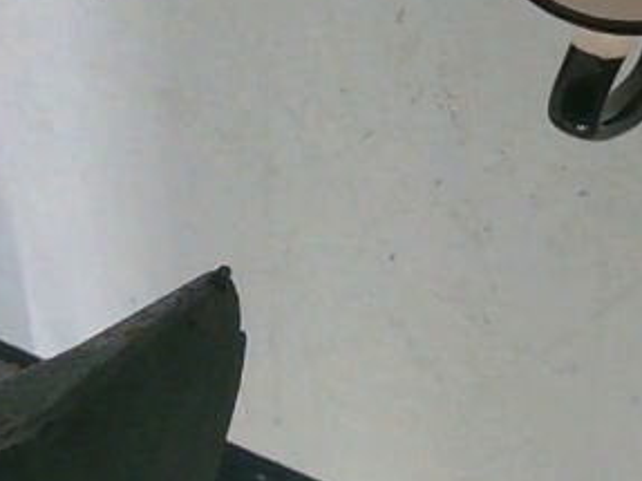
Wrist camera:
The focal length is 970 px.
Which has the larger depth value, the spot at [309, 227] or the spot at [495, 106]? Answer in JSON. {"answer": "spot at [309, 227]"}
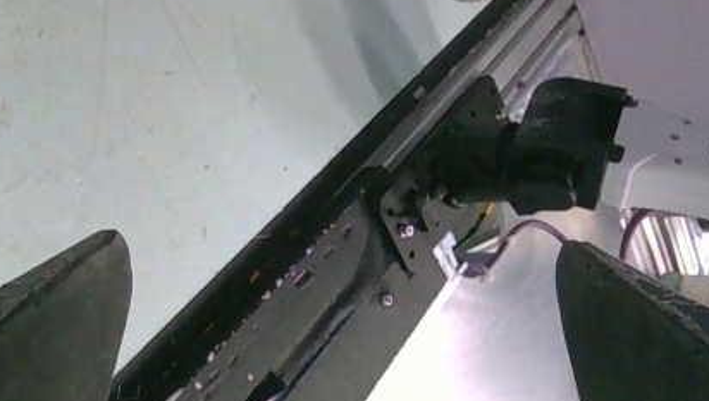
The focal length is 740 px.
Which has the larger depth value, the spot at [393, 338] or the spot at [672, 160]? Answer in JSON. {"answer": "spot at [393, 338]"}
